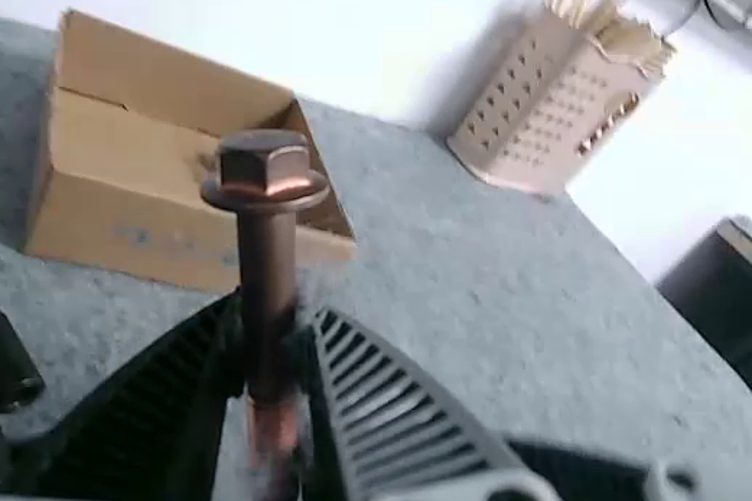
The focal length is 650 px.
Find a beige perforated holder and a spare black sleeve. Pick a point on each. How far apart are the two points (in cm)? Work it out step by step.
Beige perforated holder: pixel (546, 100), depth ≈ 53.3 cm
Spare black sleeve: pixel (3, 360), depth ≈ 22.1 cm
Difference in the image plane ≈ 33.7 cm
Depth difference = 53.3 - 22.1 = 31.2 cm
Distance = √(difference in the image plane² + depth difference²) = √(33.7² + 31.2²) = 45.9 cm
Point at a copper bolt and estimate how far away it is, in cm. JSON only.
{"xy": [264, 173], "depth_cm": 10.0}
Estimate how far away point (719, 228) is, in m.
0.885
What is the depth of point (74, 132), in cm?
36.1
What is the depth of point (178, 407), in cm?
9.7
